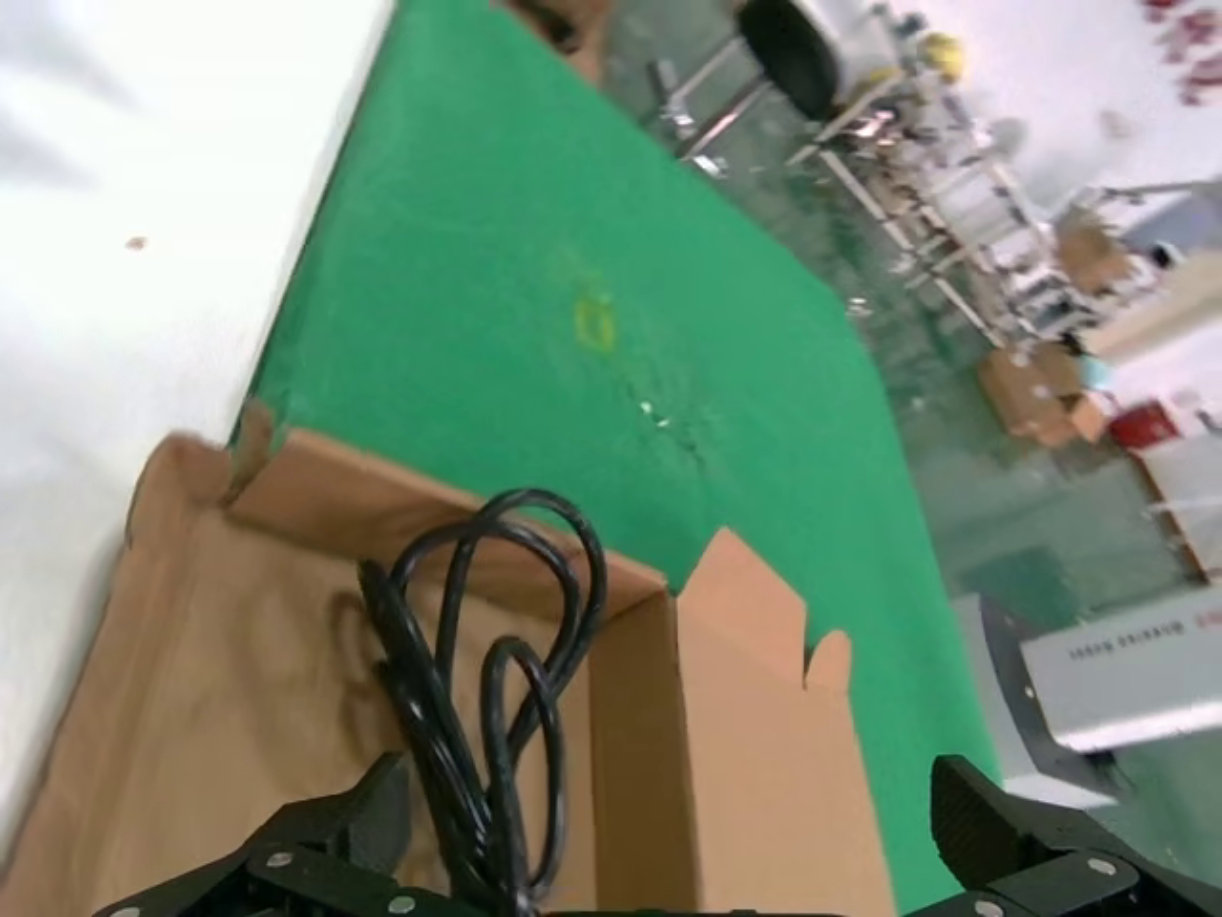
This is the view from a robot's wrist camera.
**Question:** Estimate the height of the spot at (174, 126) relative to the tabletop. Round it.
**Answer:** 0cm.

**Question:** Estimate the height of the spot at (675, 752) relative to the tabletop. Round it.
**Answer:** 5cm.

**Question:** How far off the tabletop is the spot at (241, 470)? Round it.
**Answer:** 4cm.

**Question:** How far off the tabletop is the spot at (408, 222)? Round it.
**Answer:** 0cm.

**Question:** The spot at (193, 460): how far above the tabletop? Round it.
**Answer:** 4cm.

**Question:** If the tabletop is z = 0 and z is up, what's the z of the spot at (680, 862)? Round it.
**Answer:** 5cm.

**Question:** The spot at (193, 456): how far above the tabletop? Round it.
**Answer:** 5cm.

